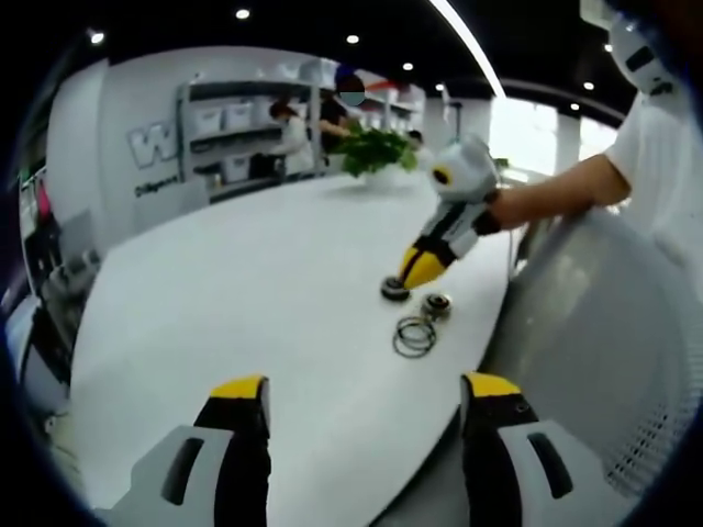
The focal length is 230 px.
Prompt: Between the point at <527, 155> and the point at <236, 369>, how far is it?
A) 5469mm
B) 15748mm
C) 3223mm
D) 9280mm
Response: A)

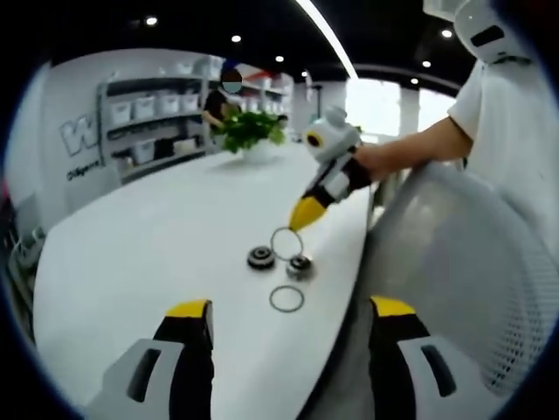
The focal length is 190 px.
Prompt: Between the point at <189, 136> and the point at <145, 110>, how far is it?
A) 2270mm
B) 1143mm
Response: B)

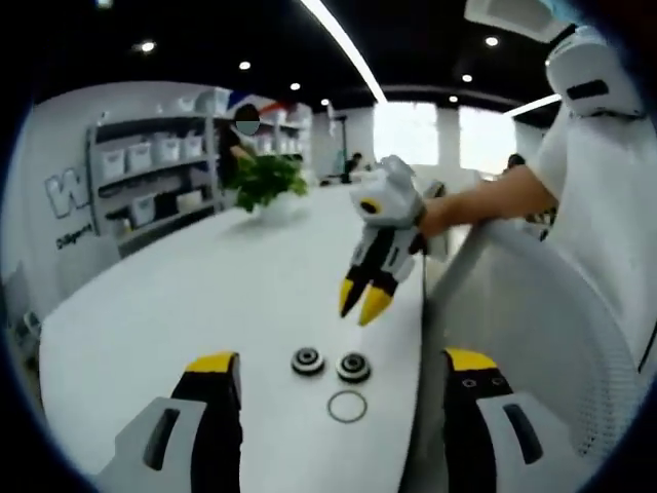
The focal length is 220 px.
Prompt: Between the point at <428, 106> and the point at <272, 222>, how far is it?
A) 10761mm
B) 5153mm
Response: B)

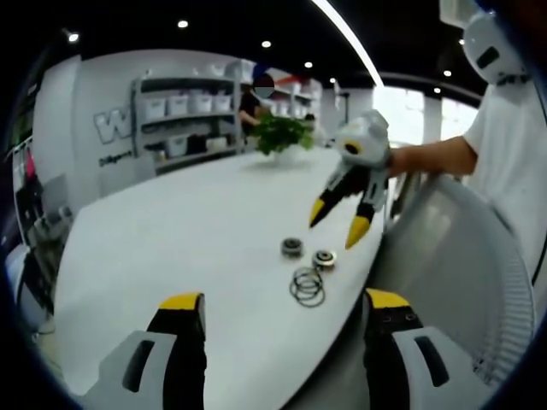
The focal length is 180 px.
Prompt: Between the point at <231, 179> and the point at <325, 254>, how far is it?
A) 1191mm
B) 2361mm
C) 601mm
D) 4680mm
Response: C)

